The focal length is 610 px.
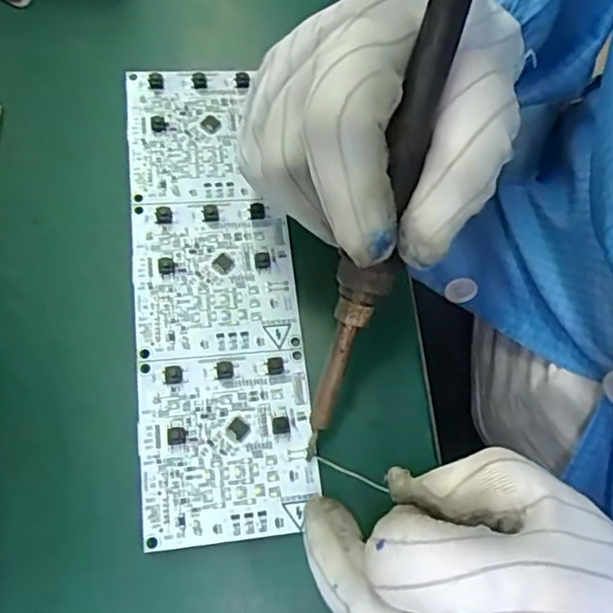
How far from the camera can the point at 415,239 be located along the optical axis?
199 millimetres

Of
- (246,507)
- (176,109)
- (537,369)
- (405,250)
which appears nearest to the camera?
(405,250)

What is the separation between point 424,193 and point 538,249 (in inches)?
5.94

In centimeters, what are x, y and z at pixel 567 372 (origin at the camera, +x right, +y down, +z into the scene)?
(12.7, 3.2, 29.8)

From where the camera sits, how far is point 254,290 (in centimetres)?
26.0

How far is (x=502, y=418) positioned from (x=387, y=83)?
22.9 centimetres

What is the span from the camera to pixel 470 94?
19.7 cm

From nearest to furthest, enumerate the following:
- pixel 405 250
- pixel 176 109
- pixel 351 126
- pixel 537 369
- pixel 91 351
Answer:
1. pixel 351 126
2. pixel 405 250
3. pixel 91 351
4. pixel 176 109
5. pixel 537 369

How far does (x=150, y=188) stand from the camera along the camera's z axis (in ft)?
0.885

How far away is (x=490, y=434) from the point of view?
1.182ft

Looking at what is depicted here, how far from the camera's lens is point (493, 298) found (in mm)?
353

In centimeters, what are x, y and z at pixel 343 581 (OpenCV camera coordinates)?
(1.1, 8.4, 18.7)

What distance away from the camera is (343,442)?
243 millimetres

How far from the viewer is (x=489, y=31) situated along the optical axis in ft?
0.726

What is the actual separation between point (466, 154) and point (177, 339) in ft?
0.432

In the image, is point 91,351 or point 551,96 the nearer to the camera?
point 91,351

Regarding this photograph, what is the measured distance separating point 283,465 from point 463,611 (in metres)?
0.093

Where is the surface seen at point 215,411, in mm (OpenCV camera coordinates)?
(-36, 41, 239)

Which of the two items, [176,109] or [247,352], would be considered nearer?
[247,352]

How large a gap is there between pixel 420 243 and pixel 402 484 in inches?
3.12

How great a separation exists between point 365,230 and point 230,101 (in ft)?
0.453

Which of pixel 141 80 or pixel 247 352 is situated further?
pixel 141 80

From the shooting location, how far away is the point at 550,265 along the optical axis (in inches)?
12.39
